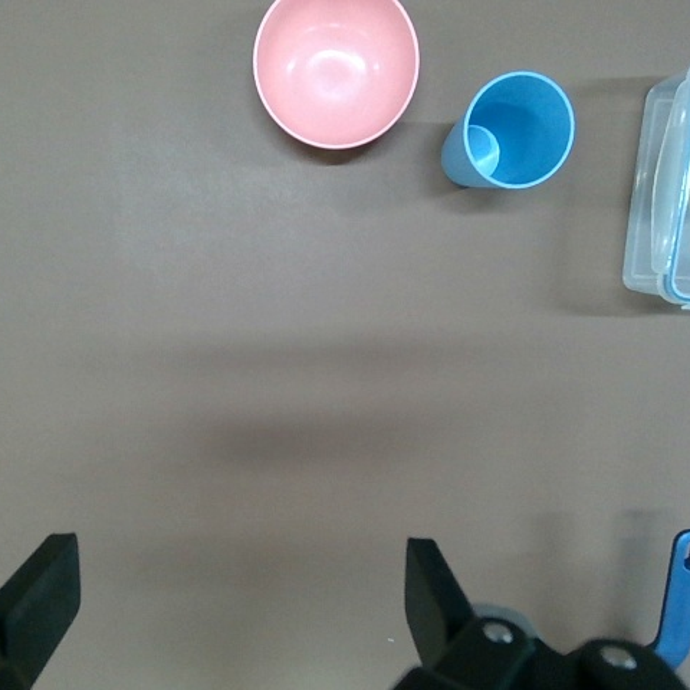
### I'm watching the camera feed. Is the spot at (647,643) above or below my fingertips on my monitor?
Below

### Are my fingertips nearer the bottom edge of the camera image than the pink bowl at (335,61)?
Yes

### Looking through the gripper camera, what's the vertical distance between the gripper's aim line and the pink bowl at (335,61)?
Up by 271 mm

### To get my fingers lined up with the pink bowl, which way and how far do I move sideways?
Right by 59 mm

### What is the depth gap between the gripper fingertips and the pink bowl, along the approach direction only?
About 354 mm

